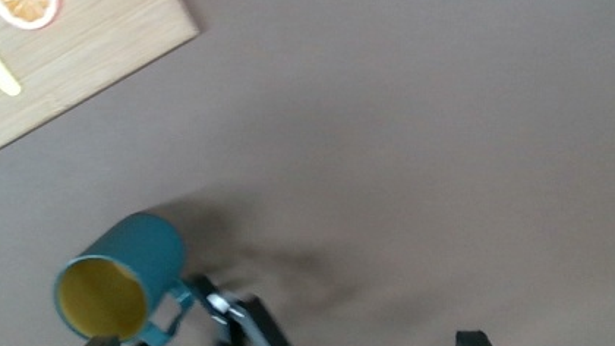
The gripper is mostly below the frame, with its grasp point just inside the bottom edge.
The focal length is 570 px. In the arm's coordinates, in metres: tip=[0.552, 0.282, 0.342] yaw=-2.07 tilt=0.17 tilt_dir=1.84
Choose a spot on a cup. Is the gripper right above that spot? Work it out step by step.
Cup: at (110, 291)
Spot straight below the gripper: (357, 115)
Offset right in the picture ≈ -0.217 m
Offset up in the picture ≈ -0.151 m
Picture right, in the arm's axes = (cos(yaw), sin(yaw)) = (cos(-2.07), sin(-2.07)) = (-0.479, -0.878)
Picture up, in the arm's axes = (-sin(yaw), cos(yaw)) = (0.878, -0.479)
Move = offset right · picture right + offset up · picture up = -0.217 · (-0.479, -0.878) + (-0.151) · (0.878, -0.479) = (-0.029, 0.263) m
Goal = tip + move = (0.552, 0.282) + (-0.029, 0.263) = (0.523, 0.545) m
Distance to move = √((-0.029)² + 0.263²) = 0.265 m
Lined up (within 0.02 m)? 0.265 ≥ 0.02, so no
